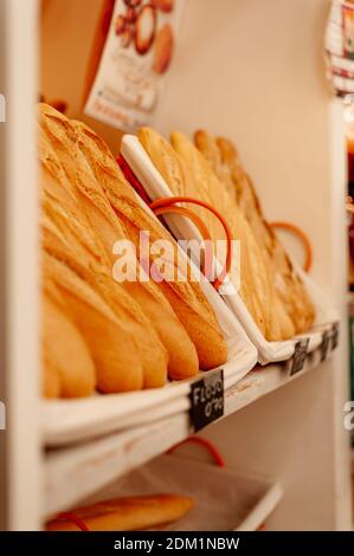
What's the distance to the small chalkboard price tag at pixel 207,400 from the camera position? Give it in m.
1.06
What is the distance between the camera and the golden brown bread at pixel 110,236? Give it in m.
1.11
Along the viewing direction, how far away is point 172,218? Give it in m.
1.30
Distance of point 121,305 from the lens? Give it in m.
1.01
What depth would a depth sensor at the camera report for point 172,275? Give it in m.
1.17
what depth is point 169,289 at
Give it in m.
1.17
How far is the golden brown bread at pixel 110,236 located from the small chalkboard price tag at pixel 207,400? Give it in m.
0.24
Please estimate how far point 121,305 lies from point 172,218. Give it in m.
0.32
